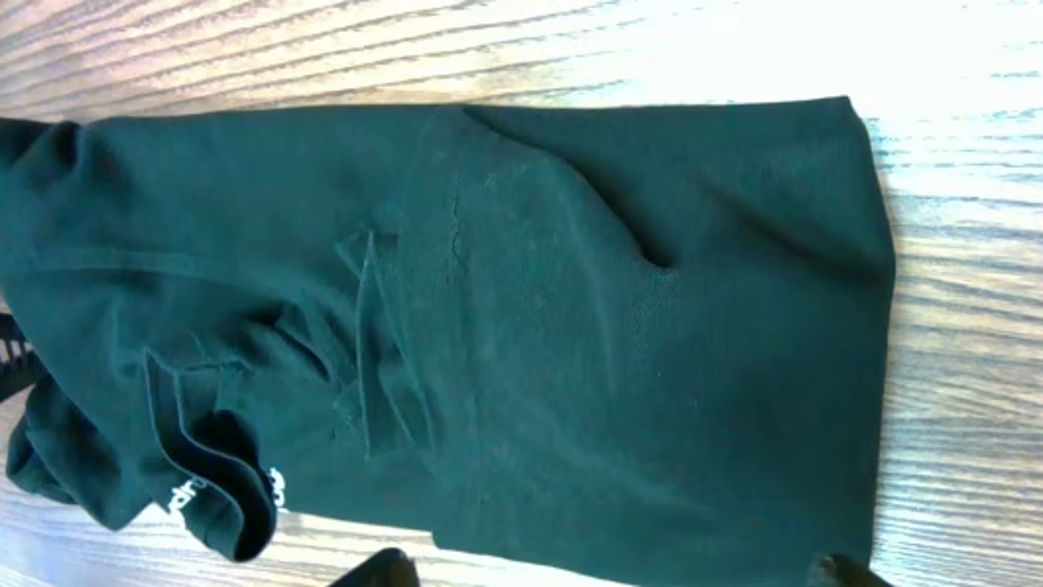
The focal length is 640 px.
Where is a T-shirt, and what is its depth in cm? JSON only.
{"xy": [490, 326], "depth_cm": 22.0}
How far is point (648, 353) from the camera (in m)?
0.200
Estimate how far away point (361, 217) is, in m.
0.244
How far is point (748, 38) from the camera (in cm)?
18.8
